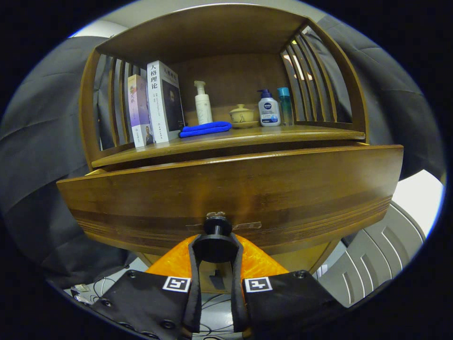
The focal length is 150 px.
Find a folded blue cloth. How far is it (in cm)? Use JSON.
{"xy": [205, 129], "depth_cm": 37.3}
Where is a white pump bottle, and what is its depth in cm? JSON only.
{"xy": [203, 103], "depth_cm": 40.1}
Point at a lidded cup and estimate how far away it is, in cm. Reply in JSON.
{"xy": [241, 114], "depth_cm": 39.2}
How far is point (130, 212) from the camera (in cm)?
14.7
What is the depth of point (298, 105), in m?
0.415
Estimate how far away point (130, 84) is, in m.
0.284
